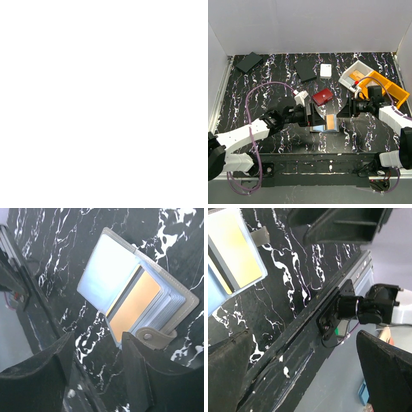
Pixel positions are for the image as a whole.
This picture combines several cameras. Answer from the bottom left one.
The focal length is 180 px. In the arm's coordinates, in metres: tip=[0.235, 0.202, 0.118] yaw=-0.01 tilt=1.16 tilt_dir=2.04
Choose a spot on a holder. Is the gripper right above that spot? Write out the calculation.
Holder: at (185, 299)
Going straight down, the gripper lands at: (156, 330)
Offset right in the image ≈ 0.040 m
Offset up in the image ≈ 0.032 m
Image right, in the arm's axes = (cos(yaw), sin(yaw)) = (cos(-0.01), sin(-0.01)) = (1.000, -0.010)
Image up, in the arm's axes = (-sin(yaw), cos(yaw)) = (0.010, 1.000)
Move = offset right × image right + offset up × image up = 0.040 × (1.000, -0.010) + 0.032 × (0.010, 1.000) = (0.040, 0.032) m
New position = tip + move = (0.235, 0.202) + (0.040, 0.032) = (0.275, 0.234) m
Distance to move = √(0.040² + 0.032²) = 0.051 m
Lined up (within 0.02 m)? 0.051 ≥ 0.02, so no
